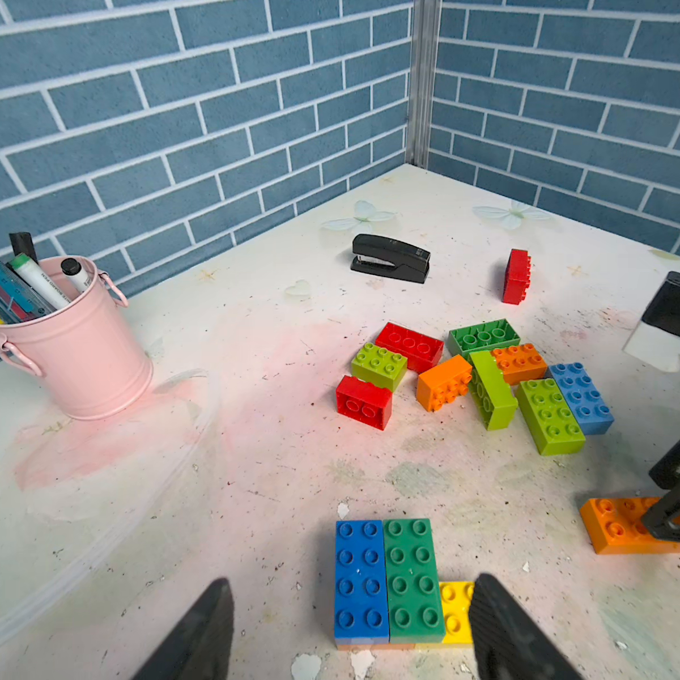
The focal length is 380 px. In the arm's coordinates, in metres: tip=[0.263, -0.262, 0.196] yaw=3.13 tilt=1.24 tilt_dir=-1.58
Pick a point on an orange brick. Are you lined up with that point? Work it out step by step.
Orange brick: pixel (619, 534)
Where the gripper would land, going straight down: below the picture
Offset right in the picture ≈ 0.180 m
Offset up in the picture ≈ 0.073 m
Picture right, in the arm's axes = (cos(yaw), sin(yaw)) = (cos(3.13), sin(3.13)) = (-1.000, 0.012)
Picture up, in the arm's axes = (-sin(yaw), cos(yaw)) = (-0.012, -1.000)
Move = offset right * picture right + offset up * picture up = 0.180 * (-1.000, 0.012) + 0.073 * (-0.012, -1.000) = (-0.181, -0.071) m
Goal = tip + move = (0.263, -0.262) + (-0.181, -0.071) = (0.082, -0.333) m
Length of the move = sqrt((-0.181)^2 + (-0.071)^2) = 0.194 m
Lined up (within 0.02 m)? 0.194 >= 0.02, so no
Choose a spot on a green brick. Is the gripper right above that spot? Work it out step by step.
Green brick: pixel (415, 610)
Where the gripper would land, going straight down: below the picture
Offset right in the picture ≈ 0.034 m
Offset up in the picture ≈ 0.029 m
Picture right, in the arm's axes = (cos(yaw), sin(yaw)) = (cos(3.13), sin(3.13)) = (-1.000, 0.012)
Picture up, in the arm's axes = (-sin(yaw), cos(yaw)) = (-0.012, -1.000)
Move = offset right * picture right + offset up * picture up = 0.034 * (-1.000, 0.012) + 0.029 * (-0.012, -1.000) = (-0.034, -0.029) m
Goal = tip + move = (0.263, -0.262) + (-0.034, -0.029) = (0.229, -0.291) m
Length of the move = sqrt((-0.034)^2 + (-0.029)^2) = 0.045 m
Lined up (within 0.02 m)? 0.045 >= 0.02, so no
